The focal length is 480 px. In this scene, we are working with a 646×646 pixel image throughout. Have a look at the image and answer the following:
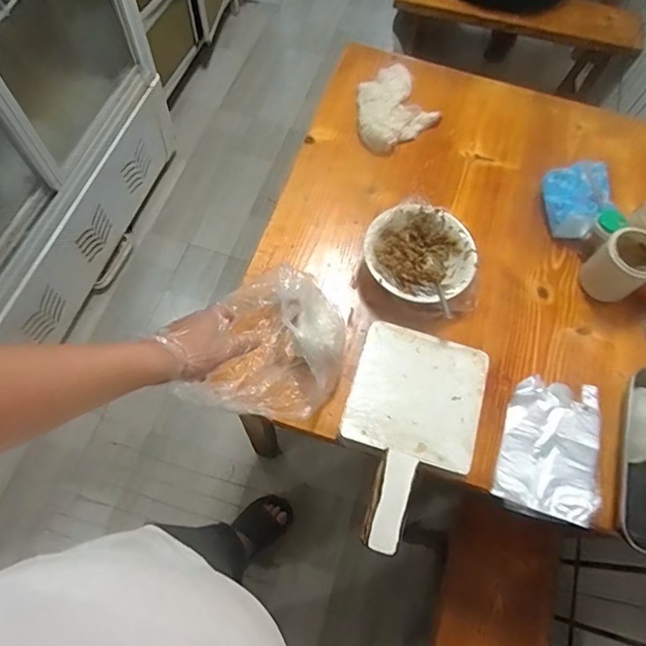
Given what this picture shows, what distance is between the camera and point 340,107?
2.989 feet

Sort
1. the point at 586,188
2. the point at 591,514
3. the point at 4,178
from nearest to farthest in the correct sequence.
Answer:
the point at 591,514 < the point at 586,188 < the point at 4,178

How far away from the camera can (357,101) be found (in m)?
0.910

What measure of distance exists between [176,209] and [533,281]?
122.2 centimetres

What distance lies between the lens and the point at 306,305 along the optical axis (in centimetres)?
69.6

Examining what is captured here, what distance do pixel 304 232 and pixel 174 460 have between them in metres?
0.809

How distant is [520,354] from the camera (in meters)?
0.745

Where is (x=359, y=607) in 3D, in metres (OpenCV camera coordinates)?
(0.090, 0.692, 1.177)

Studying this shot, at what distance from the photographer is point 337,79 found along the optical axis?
3.121 ft

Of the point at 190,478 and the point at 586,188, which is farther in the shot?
the point at 190,478

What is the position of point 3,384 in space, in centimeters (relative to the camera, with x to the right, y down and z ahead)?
(-24.9, 4.7, 37.6)

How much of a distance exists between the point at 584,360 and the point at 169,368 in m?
0.609

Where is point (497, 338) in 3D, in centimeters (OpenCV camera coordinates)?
(27.2, 2.5, 75.4)

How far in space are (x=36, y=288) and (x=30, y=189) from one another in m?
0.236

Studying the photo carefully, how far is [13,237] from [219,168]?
78.4 centimetres

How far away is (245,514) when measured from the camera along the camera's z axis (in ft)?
4.067

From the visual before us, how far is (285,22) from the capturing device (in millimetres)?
2075

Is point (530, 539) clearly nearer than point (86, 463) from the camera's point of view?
Yes

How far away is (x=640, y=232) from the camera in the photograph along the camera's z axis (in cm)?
72.8

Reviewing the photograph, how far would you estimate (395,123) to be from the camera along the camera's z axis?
898 millimetres

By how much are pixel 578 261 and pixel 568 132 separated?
0.286 metres

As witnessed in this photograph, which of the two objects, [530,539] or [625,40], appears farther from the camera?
[625,40]

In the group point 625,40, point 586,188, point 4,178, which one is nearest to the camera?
point 586,188
